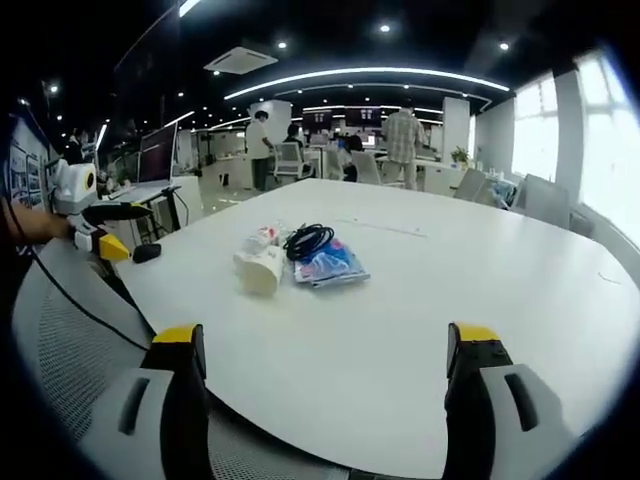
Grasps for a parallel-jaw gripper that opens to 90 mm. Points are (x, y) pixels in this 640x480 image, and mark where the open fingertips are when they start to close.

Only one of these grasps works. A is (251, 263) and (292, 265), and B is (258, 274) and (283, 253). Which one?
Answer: A

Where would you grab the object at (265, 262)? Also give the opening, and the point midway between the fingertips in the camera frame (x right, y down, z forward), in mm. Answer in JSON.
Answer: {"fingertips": [[236, 272], [284, 274]], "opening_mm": 89, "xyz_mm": [-112, 66, 348]}

